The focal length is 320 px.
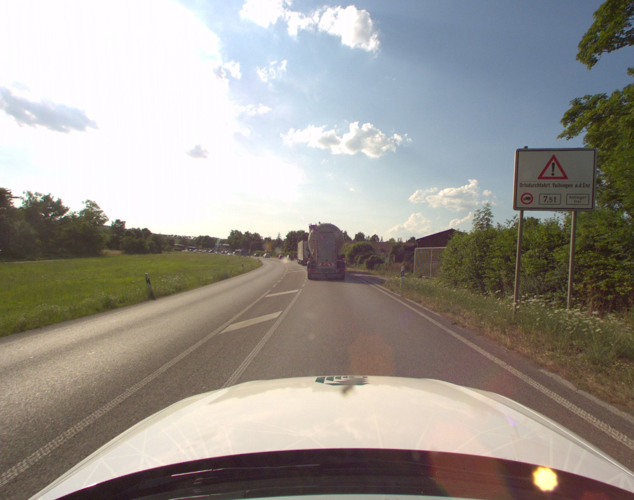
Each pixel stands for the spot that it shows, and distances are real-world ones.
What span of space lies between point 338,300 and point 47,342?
24.7ft

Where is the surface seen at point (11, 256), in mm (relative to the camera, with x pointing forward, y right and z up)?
(50427, -44892, -1063)

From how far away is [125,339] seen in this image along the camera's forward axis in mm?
6288

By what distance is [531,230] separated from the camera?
10817 millimetres

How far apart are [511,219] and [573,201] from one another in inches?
229

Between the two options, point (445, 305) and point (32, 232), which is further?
point (32, 232)

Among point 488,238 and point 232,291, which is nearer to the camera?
point 488,238

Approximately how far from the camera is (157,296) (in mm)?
13992

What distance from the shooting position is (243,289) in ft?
51.8

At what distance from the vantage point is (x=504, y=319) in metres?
6.25

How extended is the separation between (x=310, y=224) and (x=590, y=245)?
15384mm

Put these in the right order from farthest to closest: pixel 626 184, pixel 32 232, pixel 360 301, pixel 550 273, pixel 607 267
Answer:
1. pixel 32 232
2. pixel 360 301
3. pixel 550 273
4. pixel 607 267
5. pixel 626 184

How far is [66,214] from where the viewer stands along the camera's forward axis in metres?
80.6

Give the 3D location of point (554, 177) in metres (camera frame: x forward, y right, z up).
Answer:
(6.22, 4.86, 1.45)

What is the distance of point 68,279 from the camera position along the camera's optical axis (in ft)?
88.6

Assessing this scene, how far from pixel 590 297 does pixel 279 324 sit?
7.73 meters

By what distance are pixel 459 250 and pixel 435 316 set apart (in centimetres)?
853

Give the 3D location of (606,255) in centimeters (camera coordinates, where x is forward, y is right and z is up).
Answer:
(738, 712, -14)

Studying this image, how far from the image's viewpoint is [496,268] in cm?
1148

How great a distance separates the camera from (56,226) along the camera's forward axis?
7336 cm

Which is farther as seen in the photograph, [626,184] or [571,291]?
[571,291]

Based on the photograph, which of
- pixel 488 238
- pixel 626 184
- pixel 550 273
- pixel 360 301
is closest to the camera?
pixel 626 184

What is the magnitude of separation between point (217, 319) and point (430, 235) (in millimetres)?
56551
